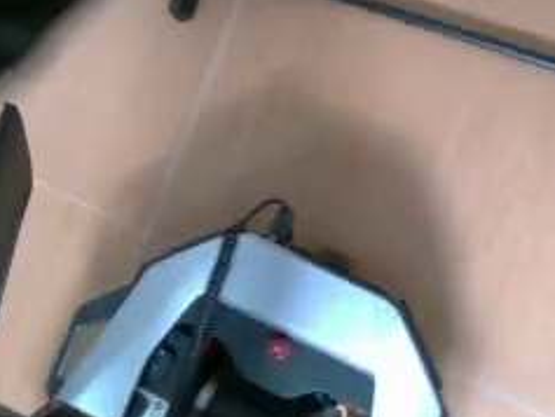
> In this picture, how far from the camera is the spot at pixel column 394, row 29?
Around 4.2 ft
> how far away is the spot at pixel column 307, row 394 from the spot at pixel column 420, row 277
Around 0.9 ft
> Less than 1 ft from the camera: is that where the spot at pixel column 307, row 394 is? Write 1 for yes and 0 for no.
0
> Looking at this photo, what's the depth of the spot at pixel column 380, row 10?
Around 4.2 ft
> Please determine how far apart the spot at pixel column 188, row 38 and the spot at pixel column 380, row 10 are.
Around 1.1 ft
